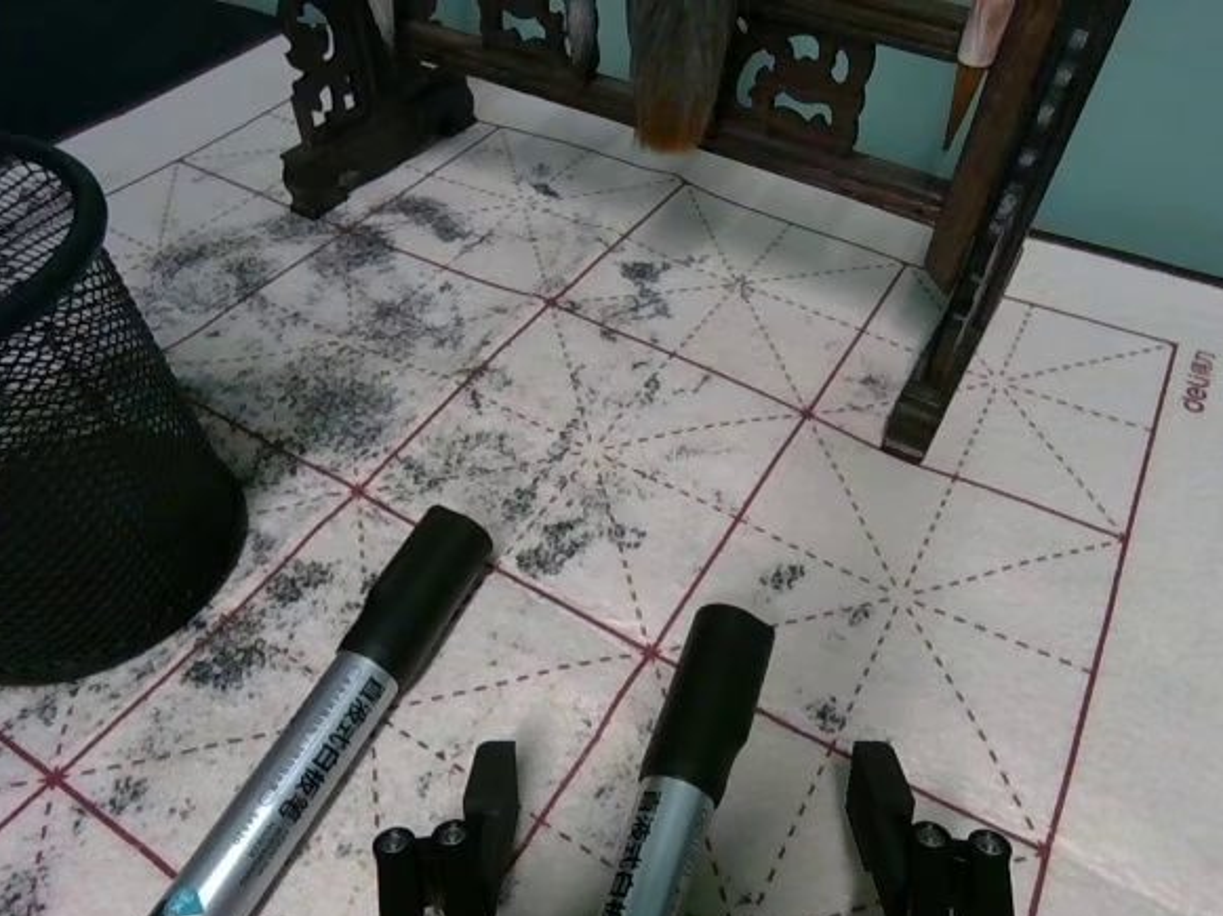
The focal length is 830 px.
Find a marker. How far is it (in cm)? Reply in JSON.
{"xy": [419, 594], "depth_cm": 20.7}
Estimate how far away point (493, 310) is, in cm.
30.0
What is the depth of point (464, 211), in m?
0.34
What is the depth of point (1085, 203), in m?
0.34
